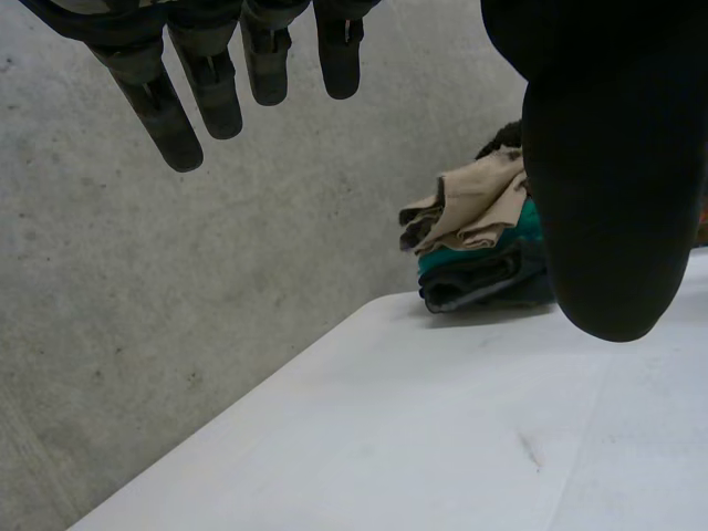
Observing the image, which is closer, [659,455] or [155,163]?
[659,455]

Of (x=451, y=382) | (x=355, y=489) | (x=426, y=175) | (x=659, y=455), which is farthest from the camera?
(x=426, y=175)

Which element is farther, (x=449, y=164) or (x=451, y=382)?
(x=449, y=164)

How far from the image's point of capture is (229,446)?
56.9 centimetres

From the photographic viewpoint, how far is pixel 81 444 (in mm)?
562

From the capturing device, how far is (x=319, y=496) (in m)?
0.40

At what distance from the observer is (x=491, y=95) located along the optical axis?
1596 millimetres

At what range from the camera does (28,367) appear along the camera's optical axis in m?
0.54

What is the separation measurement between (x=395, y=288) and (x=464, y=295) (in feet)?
1.45

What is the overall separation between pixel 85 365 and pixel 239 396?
24.0 centimetres

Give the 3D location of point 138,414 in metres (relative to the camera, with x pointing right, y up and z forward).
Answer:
(-0.309, -0.207, 0.615)

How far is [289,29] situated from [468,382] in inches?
32.55

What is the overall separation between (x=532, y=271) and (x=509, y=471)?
0.966ft

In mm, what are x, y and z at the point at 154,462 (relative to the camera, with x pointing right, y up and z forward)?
(-289, -279, 619)

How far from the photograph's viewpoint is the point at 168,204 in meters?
0.69

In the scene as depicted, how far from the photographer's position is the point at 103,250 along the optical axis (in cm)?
61.3

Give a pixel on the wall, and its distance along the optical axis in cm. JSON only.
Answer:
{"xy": [166, 278], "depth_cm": 67.0}

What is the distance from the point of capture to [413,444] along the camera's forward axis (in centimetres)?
41.8
